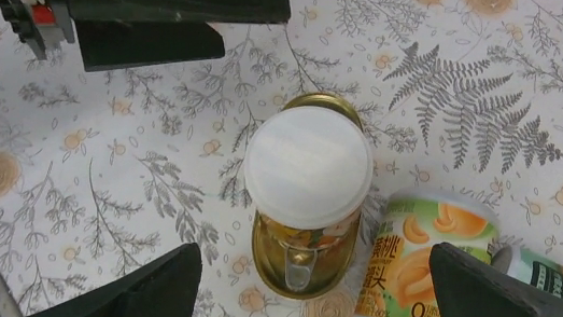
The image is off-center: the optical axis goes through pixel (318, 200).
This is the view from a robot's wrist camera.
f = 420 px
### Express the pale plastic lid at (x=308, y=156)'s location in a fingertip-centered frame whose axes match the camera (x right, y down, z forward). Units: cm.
[-0.4, -4.0, 6.4]

